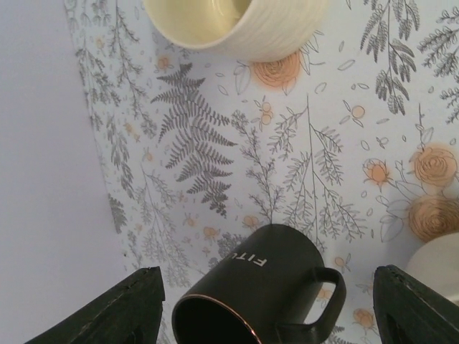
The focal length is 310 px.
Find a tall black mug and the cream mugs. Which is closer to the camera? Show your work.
Tall black mug: at (257, 276), depth: about 22.2 cm
Cream mugs: at (242, 29), depth: about 16.6 cm
Compare the depths: 16.6 < 22.2
Answer: cream mugs
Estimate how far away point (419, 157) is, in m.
0.218
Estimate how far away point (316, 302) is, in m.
0.299
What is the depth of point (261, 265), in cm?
23.3
